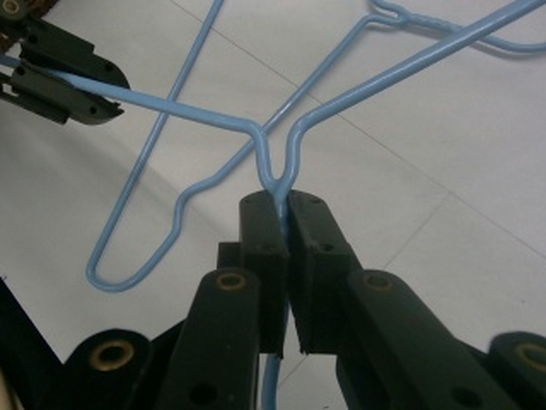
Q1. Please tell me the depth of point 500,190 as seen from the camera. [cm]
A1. 18.6 centimetres

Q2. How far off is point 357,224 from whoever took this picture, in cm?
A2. 19.1 centimetres

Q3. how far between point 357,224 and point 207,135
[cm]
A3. 9.8 centimetres

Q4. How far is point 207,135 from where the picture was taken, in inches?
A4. 8.4 inches

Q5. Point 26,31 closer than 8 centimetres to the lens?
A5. no

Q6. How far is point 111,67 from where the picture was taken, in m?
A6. 0.153 metres

